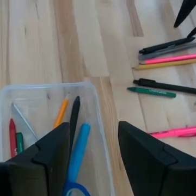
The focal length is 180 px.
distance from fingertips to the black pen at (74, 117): 143 millimetres.
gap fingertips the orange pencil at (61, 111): 147 millimetres.
